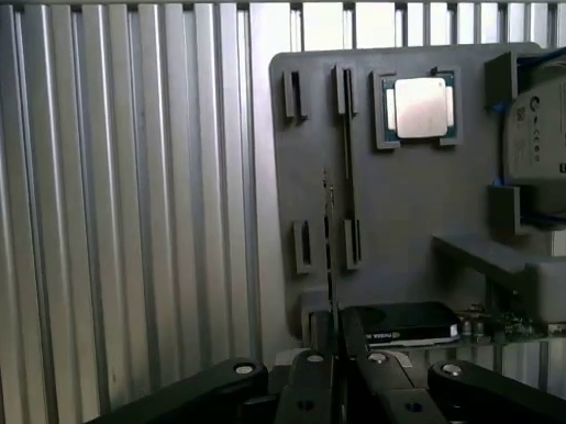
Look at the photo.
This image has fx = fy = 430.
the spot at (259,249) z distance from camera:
13 inches.
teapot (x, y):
Not in view.
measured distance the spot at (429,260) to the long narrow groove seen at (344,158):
4 inches.
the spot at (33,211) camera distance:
13 inches.
